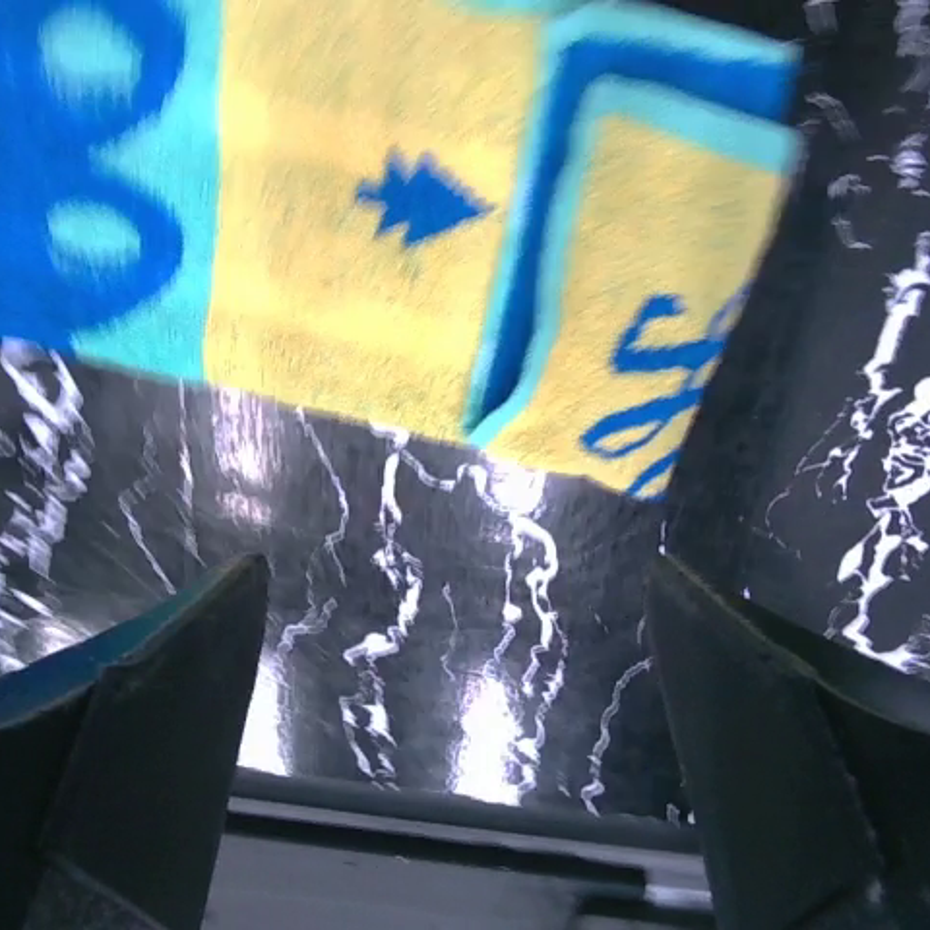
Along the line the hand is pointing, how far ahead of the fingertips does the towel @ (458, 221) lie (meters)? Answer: 0.123
